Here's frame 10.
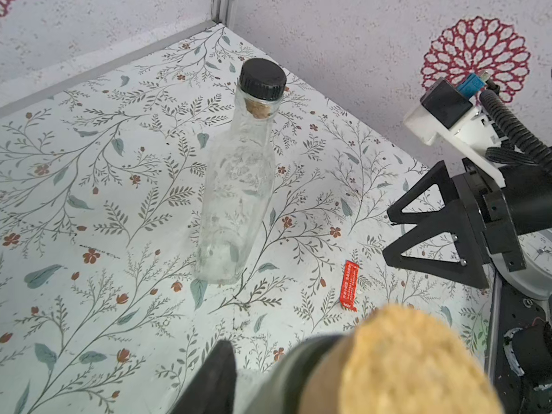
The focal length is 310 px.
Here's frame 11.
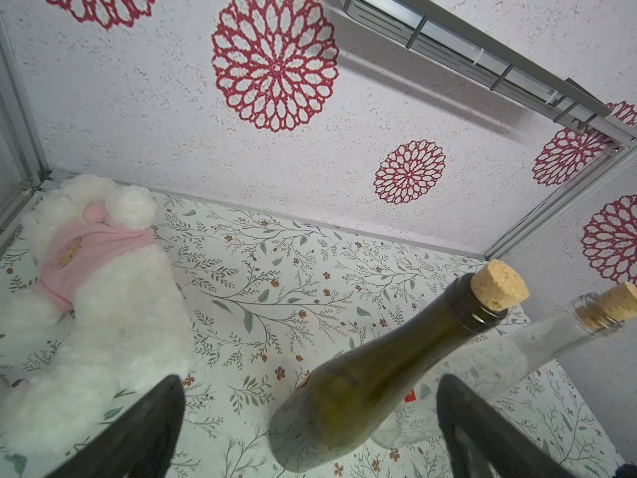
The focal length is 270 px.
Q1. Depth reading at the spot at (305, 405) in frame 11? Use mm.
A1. The spot at (305, 405) in frame 11 sits about 255 mm away.

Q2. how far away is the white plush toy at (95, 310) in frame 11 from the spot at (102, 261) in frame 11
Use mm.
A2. I'd say 51 mm.

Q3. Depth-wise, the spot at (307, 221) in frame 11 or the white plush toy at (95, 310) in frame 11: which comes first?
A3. Going with the white plush toy at (95, 310) in frame 11.

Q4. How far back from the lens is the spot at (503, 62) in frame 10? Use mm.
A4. It's 480 mm away.

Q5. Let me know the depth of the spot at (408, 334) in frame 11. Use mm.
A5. 176 mm from the camera.

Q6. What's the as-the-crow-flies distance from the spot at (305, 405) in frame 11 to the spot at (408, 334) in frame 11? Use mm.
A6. Somewhere around 139 mm.

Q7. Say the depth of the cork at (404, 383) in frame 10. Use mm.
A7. Its depth is about 54 mm.

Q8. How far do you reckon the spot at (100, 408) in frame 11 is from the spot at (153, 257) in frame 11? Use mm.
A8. It comes to 151 mm.

